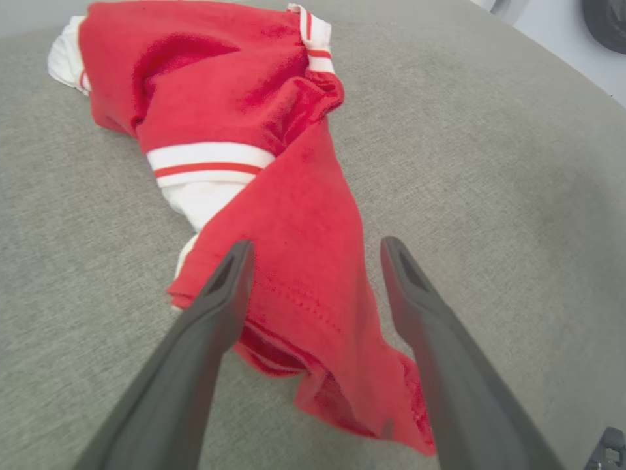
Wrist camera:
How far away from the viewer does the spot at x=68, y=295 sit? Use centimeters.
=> Estimated at 15.0 centimeters.
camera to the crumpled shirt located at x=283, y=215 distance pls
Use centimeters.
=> Maybe 12.8 centimeters.
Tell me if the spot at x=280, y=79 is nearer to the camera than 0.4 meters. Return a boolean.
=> True
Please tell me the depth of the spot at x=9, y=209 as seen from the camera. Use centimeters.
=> The depth is 16.7 centimeters.
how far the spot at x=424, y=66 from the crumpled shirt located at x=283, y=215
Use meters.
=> Roughly 0.273 meters in a straight line.
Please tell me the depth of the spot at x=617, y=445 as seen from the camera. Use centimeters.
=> 16.8 centimeters from the camera.
